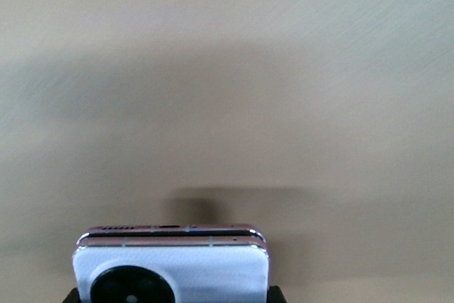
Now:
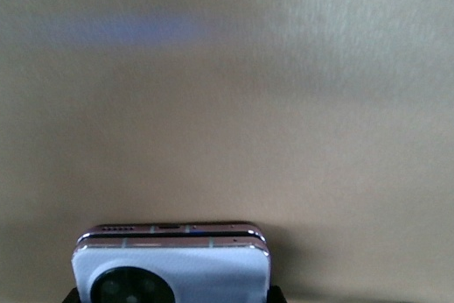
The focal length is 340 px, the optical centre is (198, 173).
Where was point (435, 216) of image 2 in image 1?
out of view
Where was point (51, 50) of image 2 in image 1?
out of view
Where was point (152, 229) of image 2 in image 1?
moved
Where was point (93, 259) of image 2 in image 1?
moved
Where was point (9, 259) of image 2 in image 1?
out of view
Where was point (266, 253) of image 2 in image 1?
moved
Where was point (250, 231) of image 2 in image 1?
moved
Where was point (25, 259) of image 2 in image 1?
out of view
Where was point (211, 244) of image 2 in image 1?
moved
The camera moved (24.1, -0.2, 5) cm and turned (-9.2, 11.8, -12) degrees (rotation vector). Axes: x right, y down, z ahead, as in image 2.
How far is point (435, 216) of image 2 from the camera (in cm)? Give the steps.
Match in image 1: out of view, so can't triangulate
Estimated depth ~ 12.8 cm
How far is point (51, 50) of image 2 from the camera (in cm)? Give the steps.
Match in image 1: out of view, so can't triangulate
Estimated depth ~ 10.4 cm
